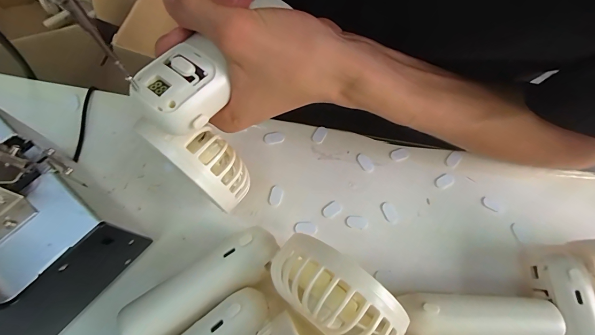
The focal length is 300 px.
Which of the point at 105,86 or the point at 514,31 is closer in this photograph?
the point at 514,31

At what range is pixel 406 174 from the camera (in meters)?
0.276

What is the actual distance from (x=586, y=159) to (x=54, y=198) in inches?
14.50

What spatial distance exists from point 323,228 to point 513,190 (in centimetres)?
17.8

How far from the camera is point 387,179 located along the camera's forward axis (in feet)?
0.896

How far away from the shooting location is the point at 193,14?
0.155 metres

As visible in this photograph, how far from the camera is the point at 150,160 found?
0.269 metres

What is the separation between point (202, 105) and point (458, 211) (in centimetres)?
22.9

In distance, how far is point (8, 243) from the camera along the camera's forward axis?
0.163m

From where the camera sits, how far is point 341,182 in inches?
10.68

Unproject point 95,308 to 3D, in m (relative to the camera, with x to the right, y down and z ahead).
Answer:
(-0.152, 0.106, 0.228)

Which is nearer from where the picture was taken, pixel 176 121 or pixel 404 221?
pixel 176 121

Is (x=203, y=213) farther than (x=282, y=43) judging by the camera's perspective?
Yes

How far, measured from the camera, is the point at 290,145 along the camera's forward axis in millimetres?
281

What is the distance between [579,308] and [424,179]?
0.132 m

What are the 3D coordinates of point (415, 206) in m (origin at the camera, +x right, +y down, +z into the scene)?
(0.104, 0.035, 0.267)

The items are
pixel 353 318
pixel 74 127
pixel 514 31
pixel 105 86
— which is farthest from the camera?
pixel 105 86

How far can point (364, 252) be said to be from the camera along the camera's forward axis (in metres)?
0.250

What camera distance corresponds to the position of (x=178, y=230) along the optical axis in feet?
0.823

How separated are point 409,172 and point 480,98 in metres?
0.087

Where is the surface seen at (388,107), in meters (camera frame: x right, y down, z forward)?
(0.056, -0.037, 0.188)

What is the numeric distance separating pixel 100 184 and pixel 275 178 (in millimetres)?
149

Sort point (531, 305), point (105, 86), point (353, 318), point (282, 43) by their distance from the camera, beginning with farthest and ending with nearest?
point (105, 86) > point (531, 305) > point (353, 318) > point (282, 43)
